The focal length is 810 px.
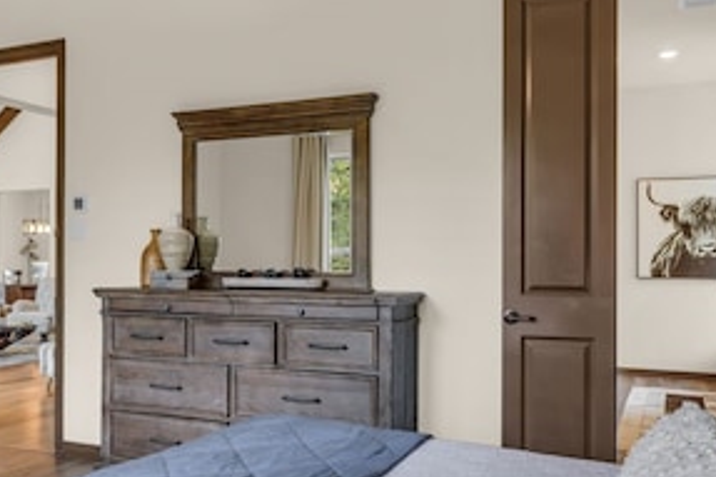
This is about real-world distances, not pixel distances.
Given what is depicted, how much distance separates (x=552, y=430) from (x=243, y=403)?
131 centimetres

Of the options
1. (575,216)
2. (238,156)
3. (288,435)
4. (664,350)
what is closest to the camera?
(288,435)

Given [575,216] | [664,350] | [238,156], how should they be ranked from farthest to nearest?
[664,350] > [238,156] > [575,216]

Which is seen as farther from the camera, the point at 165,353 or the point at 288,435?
the point at 165,353

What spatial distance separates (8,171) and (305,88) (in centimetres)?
873

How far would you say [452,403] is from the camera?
11.9ft

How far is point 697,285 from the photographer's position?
8.01m

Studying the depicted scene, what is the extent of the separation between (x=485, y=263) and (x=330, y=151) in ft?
2.97

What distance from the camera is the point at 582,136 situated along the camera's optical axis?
345 centimetres

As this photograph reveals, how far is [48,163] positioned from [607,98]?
30.7ft

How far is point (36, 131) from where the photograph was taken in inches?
439

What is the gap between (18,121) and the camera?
11036 millimetres

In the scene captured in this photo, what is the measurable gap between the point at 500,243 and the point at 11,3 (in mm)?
3155

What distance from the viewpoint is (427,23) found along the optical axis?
376cm

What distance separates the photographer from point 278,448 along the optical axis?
181cm

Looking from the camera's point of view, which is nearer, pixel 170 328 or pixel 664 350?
pixel 170 328

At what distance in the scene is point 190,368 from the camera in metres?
3.69

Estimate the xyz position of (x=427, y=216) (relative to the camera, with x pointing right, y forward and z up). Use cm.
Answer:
(30, 374, 10)

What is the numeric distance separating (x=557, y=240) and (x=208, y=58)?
1.97m

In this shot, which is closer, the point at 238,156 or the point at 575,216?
the point at 575,216

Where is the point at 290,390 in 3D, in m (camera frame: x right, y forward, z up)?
(-0.30, 3.51, -0.67)

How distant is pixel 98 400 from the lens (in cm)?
425

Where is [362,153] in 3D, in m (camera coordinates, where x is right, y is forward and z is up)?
(0.01, 3.83, 0.39)
